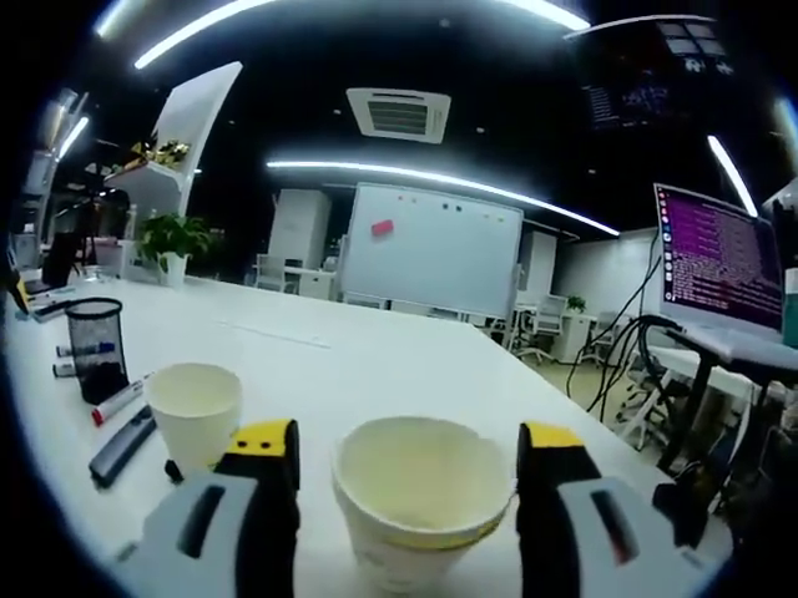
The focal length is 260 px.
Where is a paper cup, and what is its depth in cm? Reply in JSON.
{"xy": [201, 408], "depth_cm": 13.1}
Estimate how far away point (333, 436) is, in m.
0.23
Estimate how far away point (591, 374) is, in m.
3.05
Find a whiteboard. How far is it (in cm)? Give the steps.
Pixel: (447, 256)
Opposite edges: (348, 236), (516, 263)
Span in the image = sqrt((516 - 348)^2 + (263 - 236)^2) = 170 px
Real span ≈ 88.6 cm
Distance = focal length * real span / span in the image = 260 * 88.6 / 170 = 135.5 cm
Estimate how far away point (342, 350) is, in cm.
50.3
